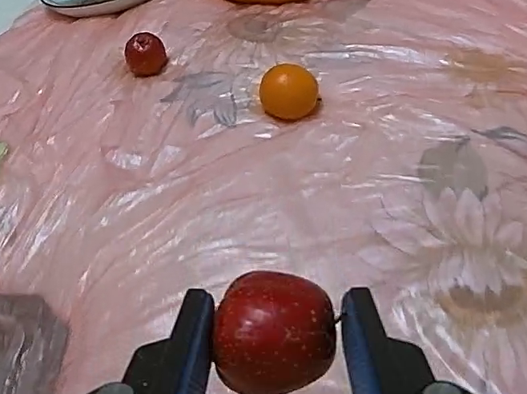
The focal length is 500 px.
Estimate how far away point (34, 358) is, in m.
0.229
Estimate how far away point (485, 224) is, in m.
0.261
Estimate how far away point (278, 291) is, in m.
0.112
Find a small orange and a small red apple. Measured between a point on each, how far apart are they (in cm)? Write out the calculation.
Small orange: at (288, 91), depth ≈ 33.3 cm
Small red apple: at (146, 53), depth ≈ 38.3 cm
Offset across the image ≈ 12.1 cm
Depth offset = 38.3 - 33.3 = 5.0 cm
Straight-line distance = √(offset across the image² + depth offset²) = √(12.1² + 5.0²) = 13.1 cm
